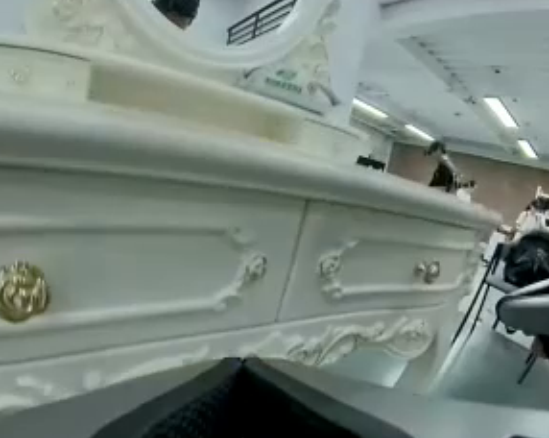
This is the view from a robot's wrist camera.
What distance separates the surface at (125, 264) from the camera, in cm? Just the number.
15.9

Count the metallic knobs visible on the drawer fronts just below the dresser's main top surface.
There are two metallic knobs.

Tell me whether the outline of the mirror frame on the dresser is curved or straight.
The mirror frame's outline is curved.

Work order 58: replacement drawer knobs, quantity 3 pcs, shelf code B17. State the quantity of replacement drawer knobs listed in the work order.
3 pcs

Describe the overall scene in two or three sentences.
An ornate white dresser with carved trim, metallic drawer knobs and a mirror on top fills much of the view. Behind it is a large room with bright ceiling lights, a brownish far wall and chairs on the right. A dark part of the camera rig or gripper shows at the bottom edge.

